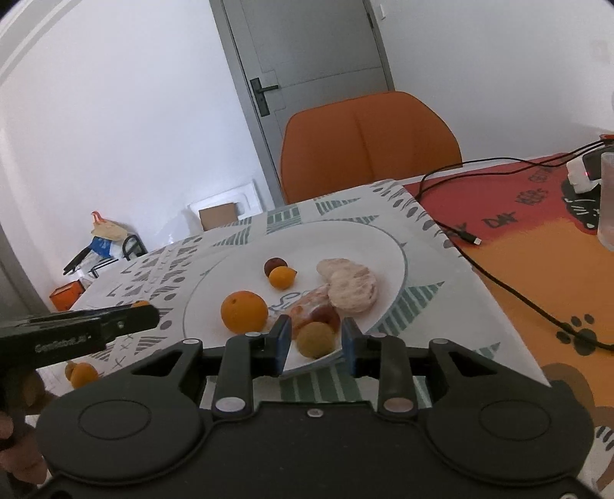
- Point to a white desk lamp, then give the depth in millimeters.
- I don't see the white desk lamp anywhere in the frame.
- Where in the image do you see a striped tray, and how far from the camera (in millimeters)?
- This image doesn't seem to have a striped tray in it.
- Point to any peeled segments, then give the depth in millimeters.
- (351,289), 230 mm
